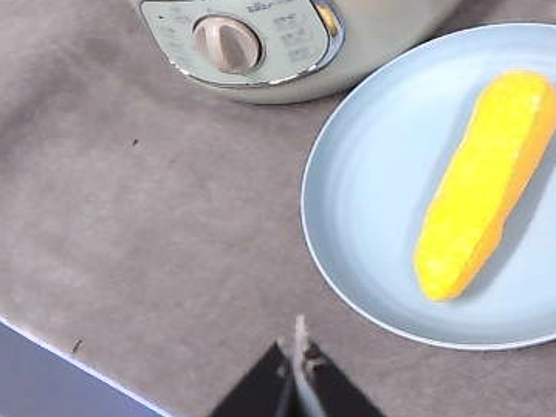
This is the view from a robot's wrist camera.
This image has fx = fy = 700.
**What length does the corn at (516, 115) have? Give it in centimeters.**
~13.1 centimeters

